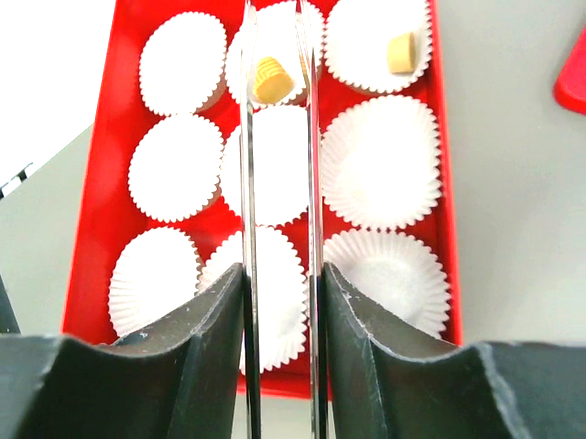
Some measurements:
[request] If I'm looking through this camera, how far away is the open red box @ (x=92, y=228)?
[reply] 209 mm.
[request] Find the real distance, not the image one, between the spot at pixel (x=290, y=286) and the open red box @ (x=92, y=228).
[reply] 122 mm.
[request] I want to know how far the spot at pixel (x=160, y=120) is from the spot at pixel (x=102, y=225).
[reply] 97 mm.
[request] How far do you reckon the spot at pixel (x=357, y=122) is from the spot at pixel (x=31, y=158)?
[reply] 330 mm.
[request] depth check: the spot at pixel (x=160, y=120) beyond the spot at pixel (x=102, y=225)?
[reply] Yes.
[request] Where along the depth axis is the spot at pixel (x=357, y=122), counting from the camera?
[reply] 218 mm.
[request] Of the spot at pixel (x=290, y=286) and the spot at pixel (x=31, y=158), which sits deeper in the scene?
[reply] The spot at pixel (x=31, y=158).
